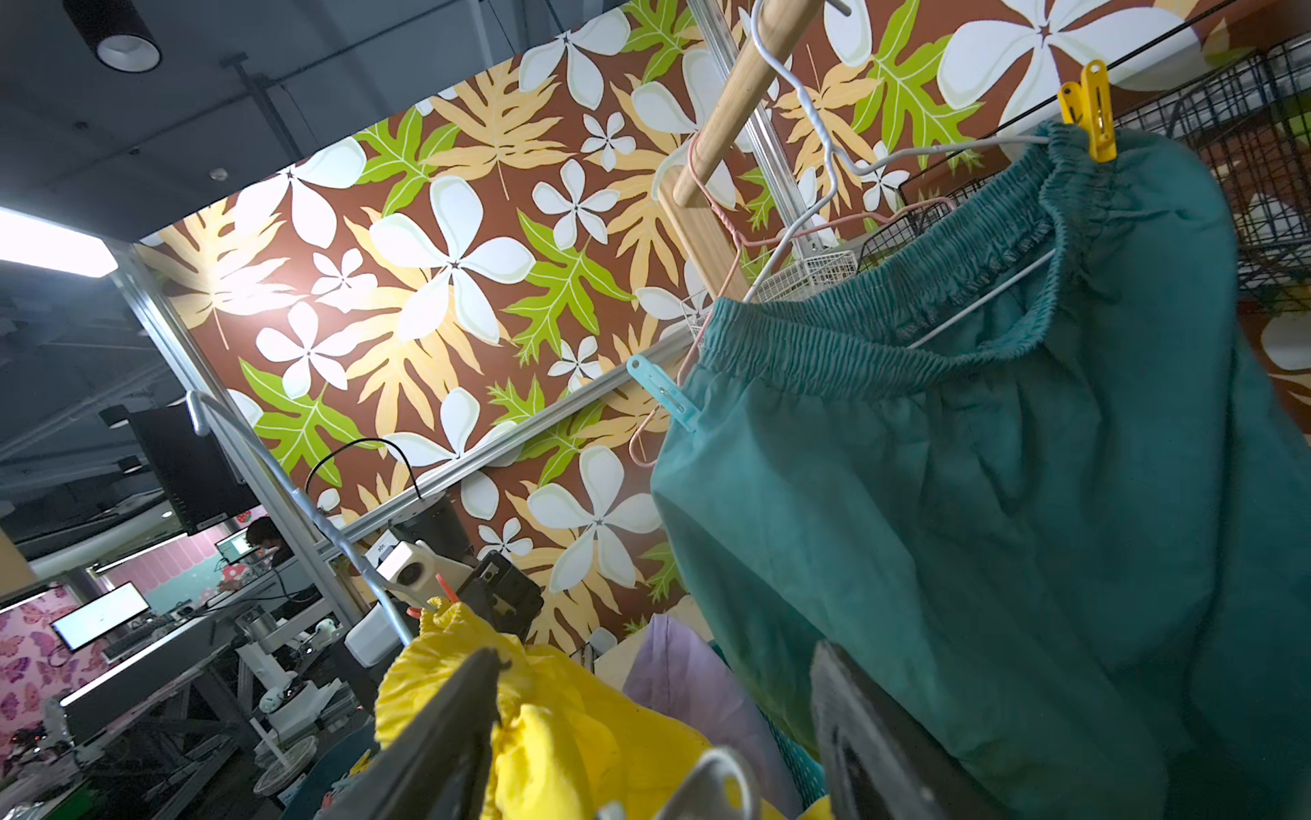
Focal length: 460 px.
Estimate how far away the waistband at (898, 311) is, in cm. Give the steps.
Real size ≈ 23.9 cm
Opposite edges: (766, 383), (1109, 199)
Size in the image = √((1109 - 766)² + (383 - 199)²) = 389 px
Distance from the camera = focal length × real size / size in the image = 460 × 23.9 / 389 = 28.3 cm
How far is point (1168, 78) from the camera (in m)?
0.366
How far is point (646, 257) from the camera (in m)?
0.857
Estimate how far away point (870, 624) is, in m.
0.217
